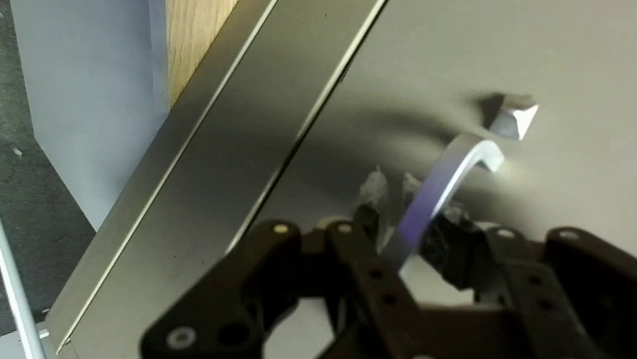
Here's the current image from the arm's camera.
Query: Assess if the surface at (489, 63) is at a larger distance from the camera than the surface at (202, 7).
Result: No.
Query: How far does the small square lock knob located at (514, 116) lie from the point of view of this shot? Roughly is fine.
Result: 171 mm.
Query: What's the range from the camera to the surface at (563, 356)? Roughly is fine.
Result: 73 mm.
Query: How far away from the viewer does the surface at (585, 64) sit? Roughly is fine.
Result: 174 mm.
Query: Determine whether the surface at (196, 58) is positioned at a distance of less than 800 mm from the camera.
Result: Yes.
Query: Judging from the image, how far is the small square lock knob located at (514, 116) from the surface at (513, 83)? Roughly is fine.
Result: 23 mm.
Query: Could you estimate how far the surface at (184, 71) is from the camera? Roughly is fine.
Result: 317 mm.
